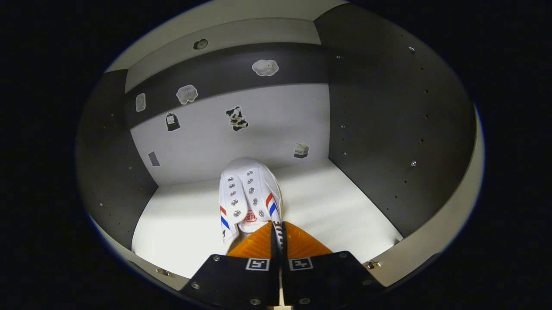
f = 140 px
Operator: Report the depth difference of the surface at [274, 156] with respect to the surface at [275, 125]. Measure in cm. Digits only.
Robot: 4.4
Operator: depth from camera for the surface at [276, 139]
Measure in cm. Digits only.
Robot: 30.4
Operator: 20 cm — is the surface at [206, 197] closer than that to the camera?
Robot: Nope.
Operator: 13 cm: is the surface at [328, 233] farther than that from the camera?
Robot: Yep.
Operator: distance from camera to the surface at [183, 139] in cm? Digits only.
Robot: 25.7
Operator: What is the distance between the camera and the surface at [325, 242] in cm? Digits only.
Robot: 16.3
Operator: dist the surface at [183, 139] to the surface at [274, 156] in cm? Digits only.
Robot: 21.9
